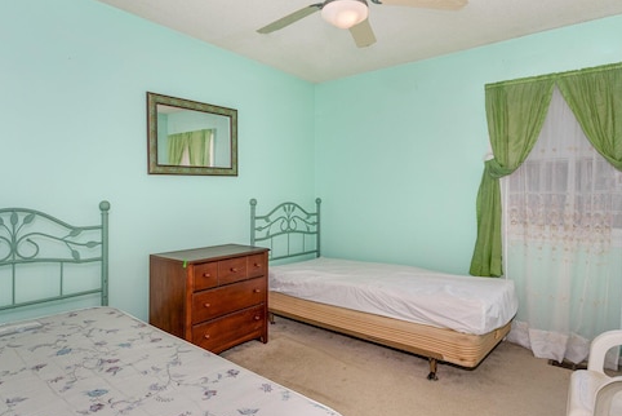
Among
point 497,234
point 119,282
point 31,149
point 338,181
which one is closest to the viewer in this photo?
point 31,149

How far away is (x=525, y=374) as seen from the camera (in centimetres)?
282

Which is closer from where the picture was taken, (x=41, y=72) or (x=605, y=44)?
(x=41, y=72)

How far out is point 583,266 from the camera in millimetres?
3044

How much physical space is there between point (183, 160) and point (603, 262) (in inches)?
138

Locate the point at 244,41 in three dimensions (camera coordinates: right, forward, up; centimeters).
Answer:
(-62, 336, 154)

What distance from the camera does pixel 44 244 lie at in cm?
245

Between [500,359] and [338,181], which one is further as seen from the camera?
[338,181]

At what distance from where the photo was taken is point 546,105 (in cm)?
314

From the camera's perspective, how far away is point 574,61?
10.0ft

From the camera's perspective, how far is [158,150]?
3.03 metres

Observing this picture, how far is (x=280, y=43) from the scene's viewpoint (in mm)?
3389

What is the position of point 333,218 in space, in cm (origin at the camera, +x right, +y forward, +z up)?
(28, 463, -13)

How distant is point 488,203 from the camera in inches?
135

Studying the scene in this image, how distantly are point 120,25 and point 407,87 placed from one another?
2.77 meters

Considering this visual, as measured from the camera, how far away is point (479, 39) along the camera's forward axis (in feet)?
10.9

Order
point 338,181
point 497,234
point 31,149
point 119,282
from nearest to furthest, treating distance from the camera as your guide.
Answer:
1. point 31,149
2. point 119,282
3. point 497,234
4. point 338,181

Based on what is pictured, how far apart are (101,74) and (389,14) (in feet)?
7.26

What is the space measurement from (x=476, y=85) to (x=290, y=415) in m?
3.36

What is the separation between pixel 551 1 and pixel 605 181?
1.43 m

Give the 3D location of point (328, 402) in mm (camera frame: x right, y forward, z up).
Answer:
(108, 2413, -1221)

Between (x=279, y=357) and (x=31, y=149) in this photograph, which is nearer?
(x=31, y=149)

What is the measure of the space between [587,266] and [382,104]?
2431 mm
